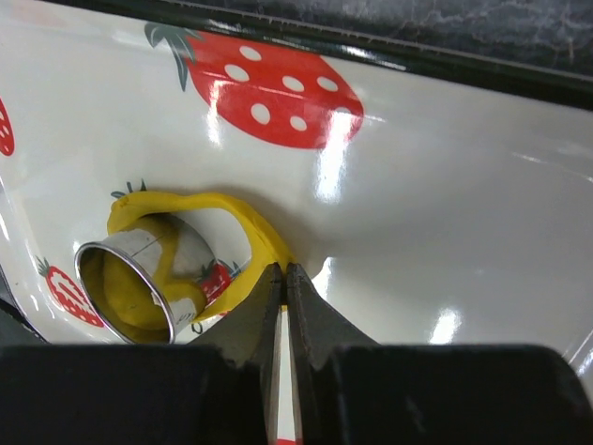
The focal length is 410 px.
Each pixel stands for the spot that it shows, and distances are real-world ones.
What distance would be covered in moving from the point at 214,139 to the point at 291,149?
0.112 feet

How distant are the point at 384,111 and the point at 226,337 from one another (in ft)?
0.253

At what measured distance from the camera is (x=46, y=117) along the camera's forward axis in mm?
204

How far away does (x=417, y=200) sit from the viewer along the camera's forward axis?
12.6 centimetres

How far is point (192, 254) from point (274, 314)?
94 millimetres

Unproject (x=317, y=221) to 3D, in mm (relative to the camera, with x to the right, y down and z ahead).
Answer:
(8, 0, 149)

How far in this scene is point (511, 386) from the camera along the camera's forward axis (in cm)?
3.2

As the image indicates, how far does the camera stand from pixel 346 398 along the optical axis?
0.032 meters

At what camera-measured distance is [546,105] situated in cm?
9.3

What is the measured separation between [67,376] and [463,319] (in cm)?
13.1

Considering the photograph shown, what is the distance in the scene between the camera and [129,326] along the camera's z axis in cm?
19.7

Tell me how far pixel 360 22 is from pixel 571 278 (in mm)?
93

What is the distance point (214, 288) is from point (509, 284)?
12.3 centimetres

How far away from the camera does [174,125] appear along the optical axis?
0.534 feet

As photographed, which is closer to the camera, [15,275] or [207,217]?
[207,217]

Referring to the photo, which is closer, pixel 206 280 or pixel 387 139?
pixel 387 139

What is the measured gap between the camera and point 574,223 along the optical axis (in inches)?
4.27

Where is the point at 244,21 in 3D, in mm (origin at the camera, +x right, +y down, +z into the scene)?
(-15, -58, 117)

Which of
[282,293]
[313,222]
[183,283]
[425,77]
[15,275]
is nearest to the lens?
[425,77]

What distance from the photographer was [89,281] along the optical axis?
0.619 feet

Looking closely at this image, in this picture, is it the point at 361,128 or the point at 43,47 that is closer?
the point at 361,128

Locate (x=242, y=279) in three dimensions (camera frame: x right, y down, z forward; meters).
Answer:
(-0.024, 0.025, 0.178)

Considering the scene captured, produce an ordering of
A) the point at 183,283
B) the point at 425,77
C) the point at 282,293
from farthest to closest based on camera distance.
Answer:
1. the point at 183,283
2. the point at 282,293
3. the point at 425,77
